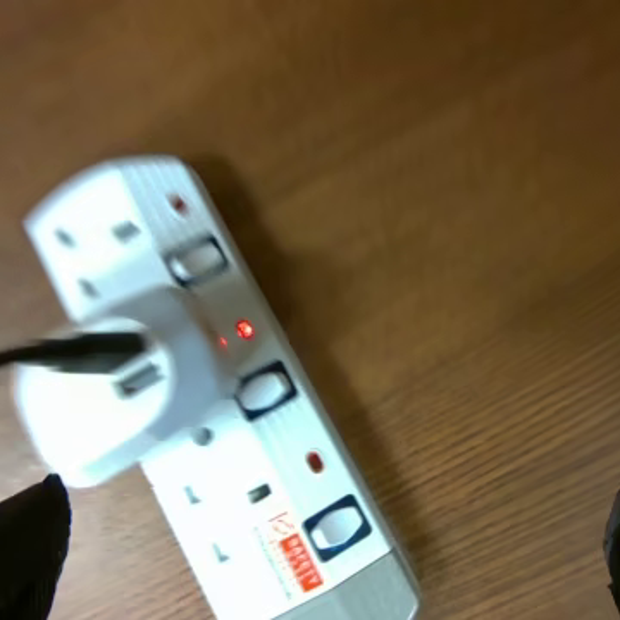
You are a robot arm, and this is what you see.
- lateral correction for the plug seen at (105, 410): left
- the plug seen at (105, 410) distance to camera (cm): 16.9
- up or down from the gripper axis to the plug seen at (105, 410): down
